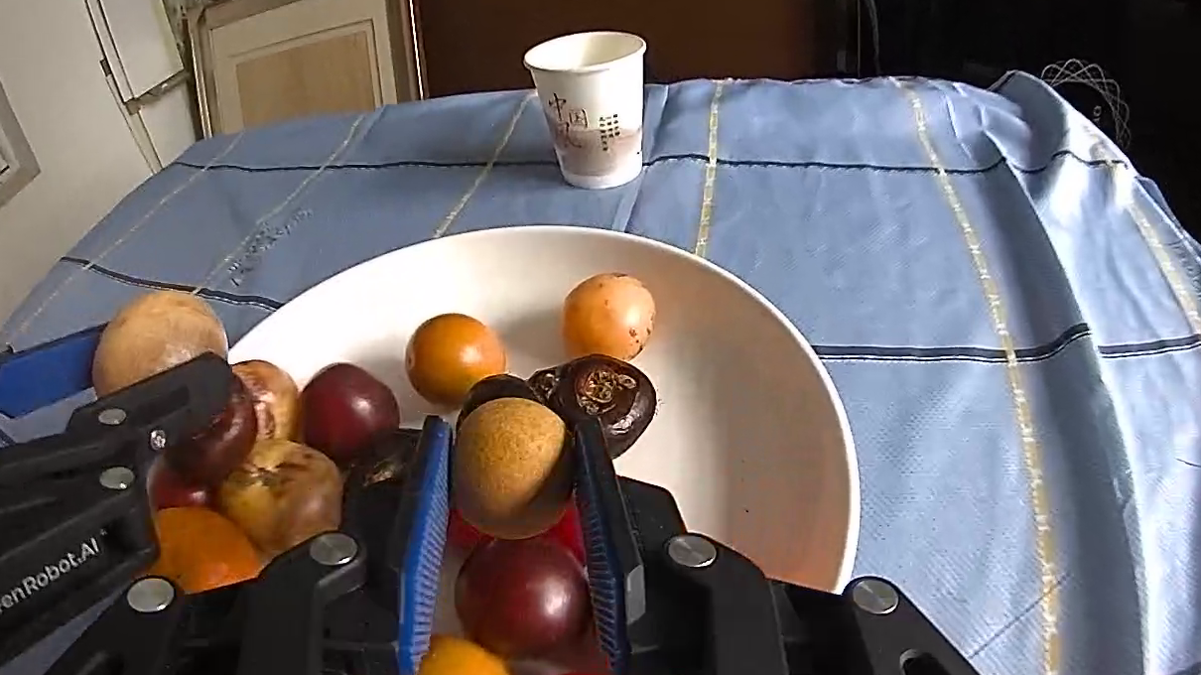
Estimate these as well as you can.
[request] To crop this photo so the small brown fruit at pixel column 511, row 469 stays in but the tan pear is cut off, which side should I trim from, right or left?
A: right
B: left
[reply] B
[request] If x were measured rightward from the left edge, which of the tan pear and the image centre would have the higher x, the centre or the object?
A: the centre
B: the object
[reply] A
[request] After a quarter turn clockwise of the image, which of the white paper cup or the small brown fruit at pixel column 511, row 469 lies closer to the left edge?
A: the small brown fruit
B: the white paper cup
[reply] A
